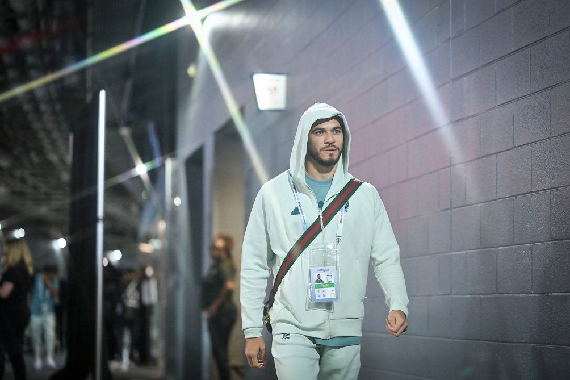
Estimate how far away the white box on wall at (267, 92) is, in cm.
555.1
